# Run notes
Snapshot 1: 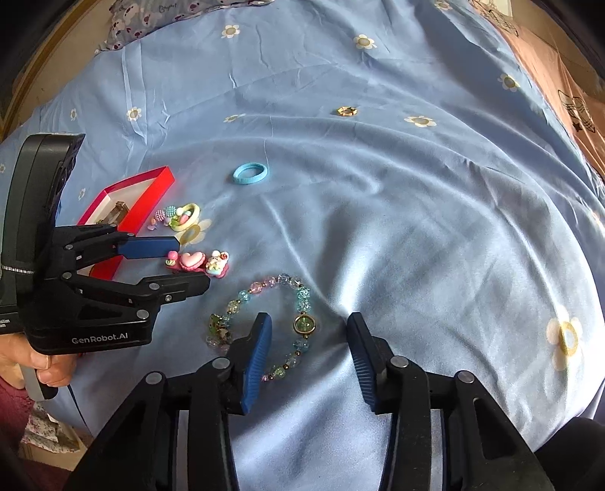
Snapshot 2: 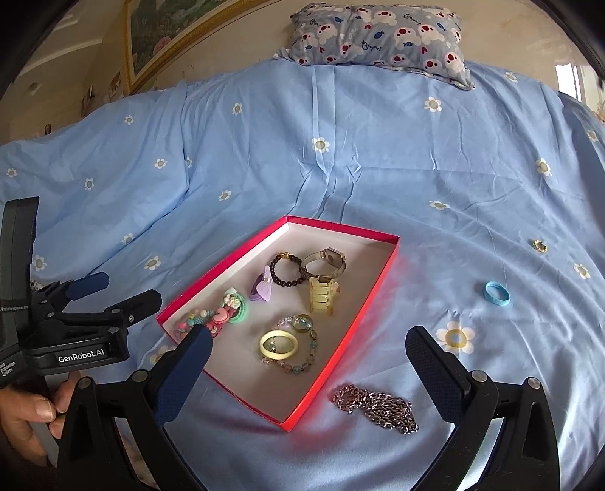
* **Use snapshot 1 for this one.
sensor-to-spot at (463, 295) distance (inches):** 4
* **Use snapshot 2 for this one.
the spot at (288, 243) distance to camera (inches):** 15
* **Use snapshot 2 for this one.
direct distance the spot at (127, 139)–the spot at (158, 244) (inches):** 21
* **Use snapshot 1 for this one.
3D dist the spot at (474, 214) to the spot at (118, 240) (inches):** 11
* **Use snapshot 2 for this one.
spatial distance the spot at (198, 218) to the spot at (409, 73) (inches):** 28
